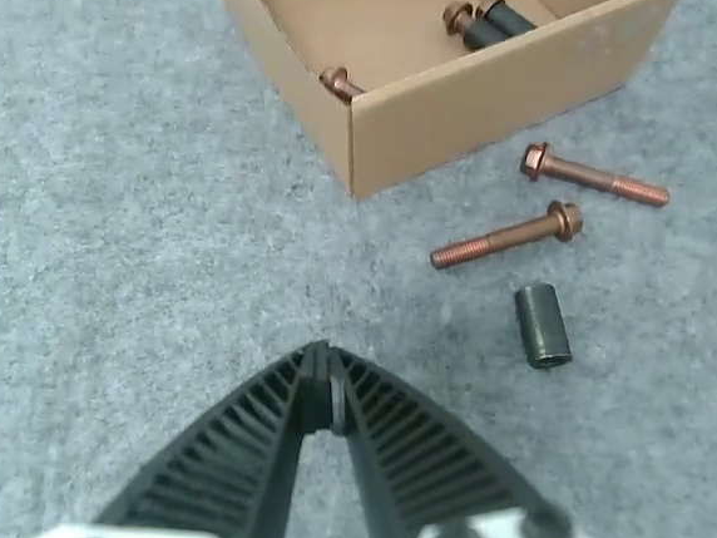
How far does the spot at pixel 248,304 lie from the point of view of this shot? 26 cm
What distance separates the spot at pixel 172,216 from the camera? 29 cm
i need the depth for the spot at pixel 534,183 30 cm
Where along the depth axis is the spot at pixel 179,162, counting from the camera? 30 cm
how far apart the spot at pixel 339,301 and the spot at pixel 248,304 4 cm
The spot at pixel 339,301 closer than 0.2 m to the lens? No
